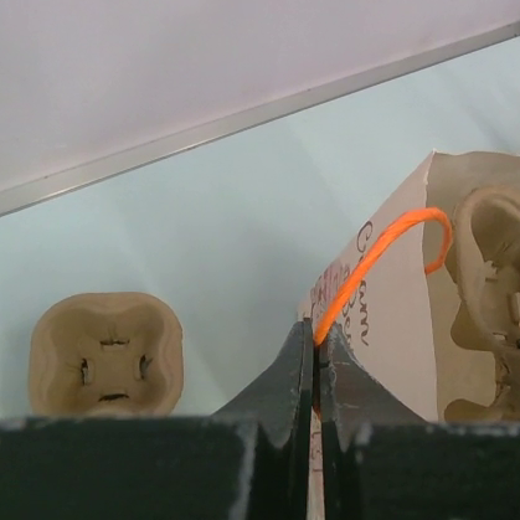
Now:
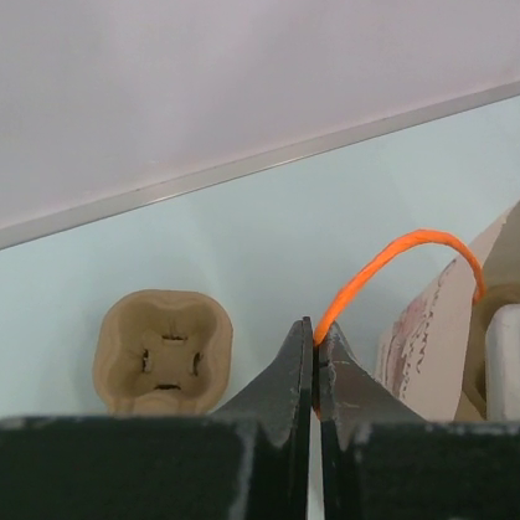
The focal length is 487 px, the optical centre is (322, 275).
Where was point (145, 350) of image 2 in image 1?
[84, 360]
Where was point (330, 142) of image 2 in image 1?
[256, 116]
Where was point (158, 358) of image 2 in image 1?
[98, 366]
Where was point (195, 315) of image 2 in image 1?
[138, 317]
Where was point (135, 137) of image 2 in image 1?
[41, 120]
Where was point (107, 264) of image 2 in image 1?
[22, 267]
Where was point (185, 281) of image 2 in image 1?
[116, 277]
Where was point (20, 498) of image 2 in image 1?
on the gripper
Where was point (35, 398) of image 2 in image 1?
out of view
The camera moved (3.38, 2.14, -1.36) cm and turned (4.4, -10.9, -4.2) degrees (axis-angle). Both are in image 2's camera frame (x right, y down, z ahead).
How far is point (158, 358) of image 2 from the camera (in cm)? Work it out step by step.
In image 1: (98, 366)
Lens distortion: small
Corrected for the turn = (98, 366) rotated by (-4.4, 10.9, 4.2) degrees = (193, 385)
Disparity in x = 193 - 158 = 35 px
Pixels from centre = 193 - 322 = -129 px
Depth = (focal length * move right - pixels from centre * move ahead) / disparity = (487 * 3.38 - (-129) * (-1.36)) / 35 = (1646.06 - 175.44) / 35 = 1470.62 / 35 = 42.0 cm
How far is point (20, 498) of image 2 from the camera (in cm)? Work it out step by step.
In image 1: it moves with the camera, so can't triangulate
Depth ≈ 3.1 cm
